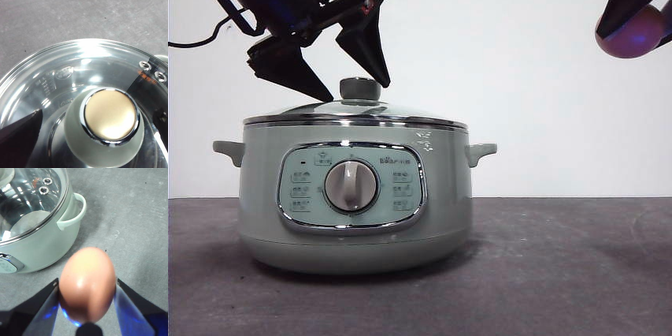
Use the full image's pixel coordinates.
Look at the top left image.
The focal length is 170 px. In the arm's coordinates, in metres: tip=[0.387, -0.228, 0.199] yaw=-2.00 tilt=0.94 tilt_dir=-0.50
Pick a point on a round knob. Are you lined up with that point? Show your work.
Round knob: pixel (105, 129)
Going straight down, the gripper lands at: (98, 114)
Error right in the image ~ 0.005 m
Error up in the image ~ -0.014 m
Image right, in the arm's axes = (cos(yaw), sin(yaw)) = (cos(-2.00), sin(-2.00)) = (-0.416, -0.909)
Image up, in the arm's axes = (-sin(yaw), cos(yaw)) = (0.909, -0.416)
Move = error right * image right + error up * image up = 0.005 * (-0.416, -0.909) + (-0.014) * (0.909, -0.416) = (-0.015, 0.001) m
Target = tip + move = (0.387, -0.228) + (-0.015, 0.001) = (0.372, -0.227) m
Length of the move = sqrt((-0.015)**2 + 0.001**2) = 0.015 m
Lined up (within 0.02 m)? 0.015 < 0.02, so yes
